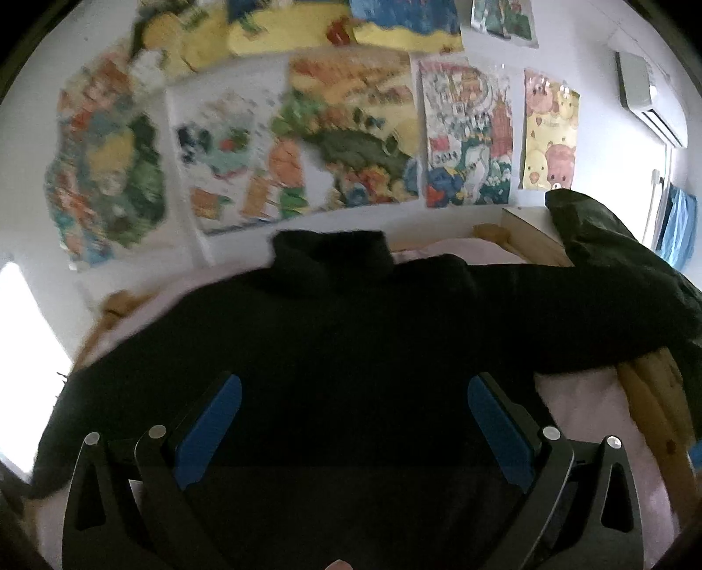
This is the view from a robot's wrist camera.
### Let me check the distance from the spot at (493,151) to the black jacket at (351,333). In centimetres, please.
58.3

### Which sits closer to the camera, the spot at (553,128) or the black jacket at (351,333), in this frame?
black jacket at (351,333)

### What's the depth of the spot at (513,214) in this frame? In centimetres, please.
56.8

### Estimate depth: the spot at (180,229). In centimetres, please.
54.4

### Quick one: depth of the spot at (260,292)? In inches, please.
17.8

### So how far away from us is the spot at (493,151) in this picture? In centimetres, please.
54.8

